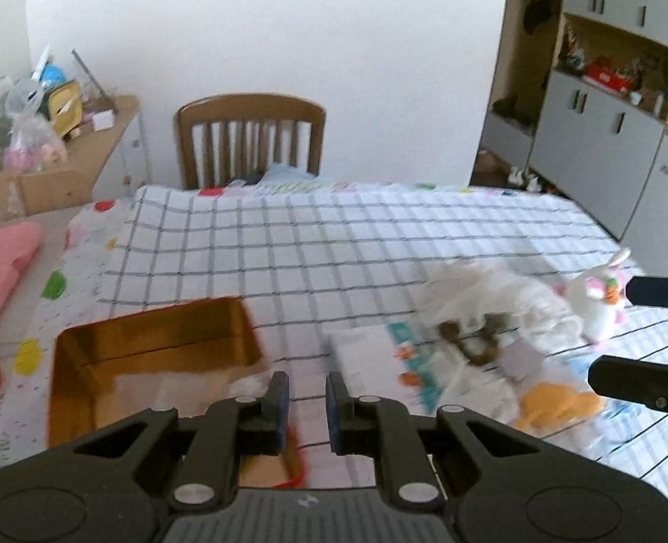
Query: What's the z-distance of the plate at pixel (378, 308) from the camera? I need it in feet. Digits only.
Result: no plate in this image
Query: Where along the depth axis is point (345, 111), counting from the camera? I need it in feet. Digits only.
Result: 4.0
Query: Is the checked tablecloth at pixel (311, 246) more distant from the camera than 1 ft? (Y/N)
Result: Y
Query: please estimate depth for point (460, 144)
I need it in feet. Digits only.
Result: 4.7
